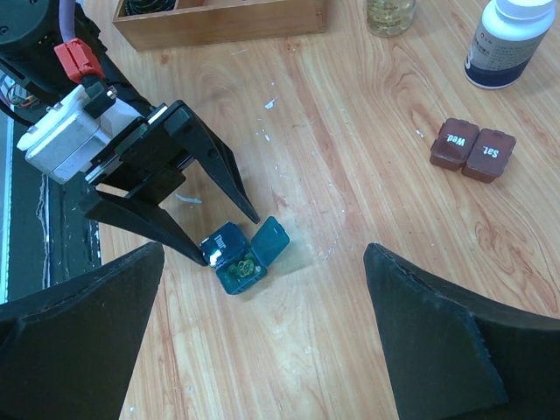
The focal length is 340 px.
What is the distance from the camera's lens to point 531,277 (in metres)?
0.26

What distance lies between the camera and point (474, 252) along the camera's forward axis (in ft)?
0.91

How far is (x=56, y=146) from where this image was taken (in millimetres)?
182

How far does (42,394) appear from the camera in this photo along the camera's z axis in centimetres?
7.5

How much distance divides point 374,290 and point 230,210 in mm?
228

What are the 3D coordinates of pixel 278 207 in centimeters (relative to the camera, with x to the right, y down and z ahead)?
(0.1, 0.0, 33.4)

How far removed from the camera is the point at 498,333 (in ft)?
0.20

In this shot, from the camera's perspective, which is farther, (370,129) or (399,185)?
(370,129)

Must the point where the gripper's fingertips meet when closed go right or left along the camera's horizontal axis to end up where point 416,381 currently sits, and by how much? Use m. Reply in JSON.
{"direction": "right", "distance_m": 0.046}

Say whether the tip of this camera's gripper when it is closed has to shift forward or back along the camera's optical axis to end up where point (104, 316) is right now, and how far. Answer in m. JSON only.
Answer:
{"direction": "back", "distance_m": 0.049}

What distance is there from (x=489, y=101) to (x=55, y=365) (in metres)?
0.38

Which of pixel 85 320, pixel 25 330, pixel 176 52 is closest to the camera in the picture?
pixel 25 330

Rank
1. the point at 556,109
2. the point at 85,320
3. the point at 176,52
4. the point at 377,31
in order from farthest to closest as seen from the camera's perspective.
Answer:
the point at 176,52 → the point at 377,31 → the point at 556,109 → the point at 85,320

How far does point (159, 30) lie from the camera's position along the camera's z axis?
0.42m

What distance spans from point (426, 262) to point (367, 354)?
9.1 cm

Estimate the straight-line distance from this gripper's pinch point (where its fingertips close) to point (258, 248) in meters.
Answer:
0.15

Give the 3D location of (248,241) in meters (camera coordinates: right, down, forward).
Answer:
(-0.027, 0.033, 0.328)

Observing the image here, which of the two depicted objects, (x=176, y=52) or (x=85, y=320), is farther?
(x=176, y=52)

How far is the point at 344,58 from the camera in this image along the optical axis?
37.5cm

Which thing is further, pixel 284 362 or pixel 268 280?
pixel 268 280

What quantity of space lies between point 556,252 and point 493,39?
179 millimetres

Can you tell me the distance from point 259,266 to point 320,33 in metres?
0.28

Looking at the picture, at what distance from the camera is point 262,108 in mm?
378

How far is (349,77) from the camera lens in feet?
1.20

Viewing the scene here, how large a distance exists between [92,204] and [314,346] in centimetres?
20.6

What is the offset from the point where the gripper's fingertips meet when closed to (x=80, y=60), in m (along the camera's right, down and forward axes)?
(-0.102, -0.100, 0.035)

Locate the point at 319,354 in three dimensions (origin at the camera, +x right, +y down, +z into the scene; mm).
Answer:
(35, 122, 281)
